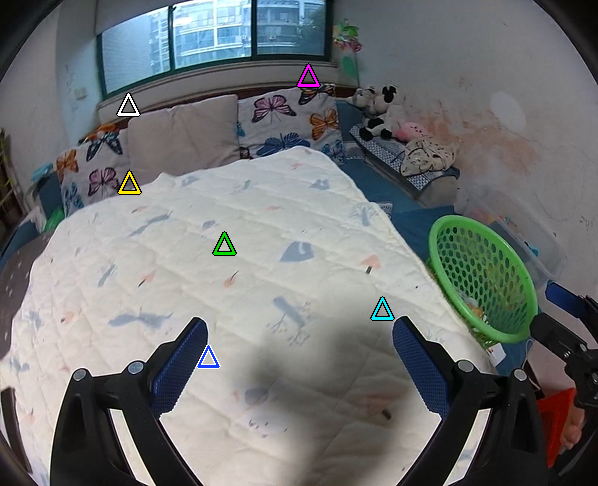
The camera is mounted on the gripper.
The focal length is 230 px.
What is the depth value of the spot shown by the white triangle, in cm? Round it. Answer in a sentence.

The depth of the spot shown by the white triangle is 115 cm.

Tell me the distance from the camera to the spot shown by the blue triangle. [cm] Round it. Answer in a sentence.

Along the camera's viewing axis, the spot shown by the blue triangle is 21 cm out.

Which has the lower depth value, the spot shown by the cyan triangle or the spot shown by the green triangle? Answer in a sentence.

Of the spot shown by the cyan triangle and the spot shown by the green triangle, the lower depth value goes to the spot shown by the cyan triangle.

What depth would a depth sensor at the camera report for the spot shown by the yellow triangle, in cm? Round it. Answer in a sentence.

The camera sees the spot shown by the yellow triangle at a depth of 90 cm.

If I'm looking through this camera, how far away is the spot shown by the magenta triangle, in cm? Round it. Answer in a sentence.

The picture puts the spot shown by the magenta triangle at a depth of 152 cm.

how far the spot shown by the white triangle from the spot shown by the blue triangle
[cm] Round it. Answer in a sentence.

The spot shown by the white triangle and the spot shown by the blue triangle sit about 204 cm from each other.

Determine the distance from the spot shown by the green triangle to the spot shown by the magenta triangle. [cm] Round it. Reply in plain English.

Straight-line distance, the spot shown by the green triangle to the spot shown by the magenta triangle: 193 cm.

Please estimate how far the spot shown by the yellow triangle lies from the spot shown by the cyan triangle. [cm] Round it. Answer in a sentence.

A string stretched from the spot shown by the yellow triangle to the spot shown by the cyan triangle would measure 124 cm.

